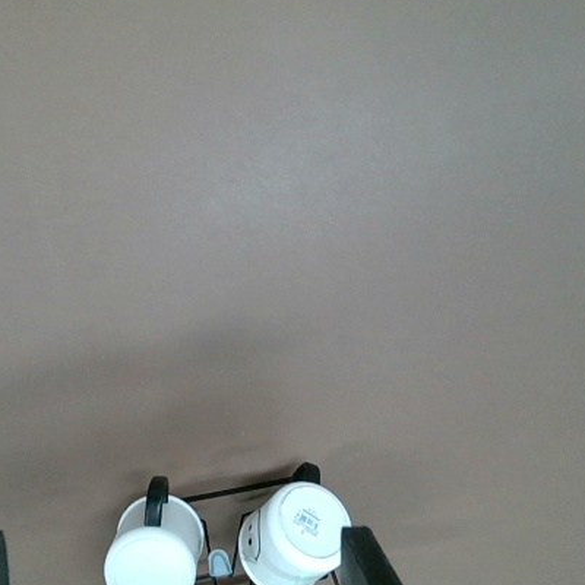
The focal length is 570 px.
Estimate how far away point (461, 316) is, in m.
0.629
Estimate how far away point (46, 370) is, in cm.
64.8
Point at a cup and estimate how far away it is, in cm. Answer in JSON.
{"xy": [288, 541], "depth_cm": 51.7}
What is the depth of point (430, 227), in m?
0.616
